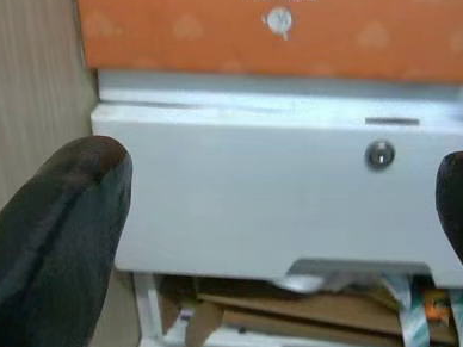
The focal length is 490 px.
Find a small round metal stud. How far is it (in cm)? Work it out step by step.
Location: (381, 155)
Opposite edges: (364, 155), (394, 155)
Size in pixels = 394 - 364 = 30 px
Physical size ≈ 2.2 cm
Distance from the camera = focal length × physical size / size in pixels = 490 × 2.2 / 30 = 35.9 cm
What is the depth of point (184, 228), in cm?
39.4
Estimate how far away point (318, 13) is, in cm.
32.5
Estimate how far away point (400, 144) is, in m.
0.351
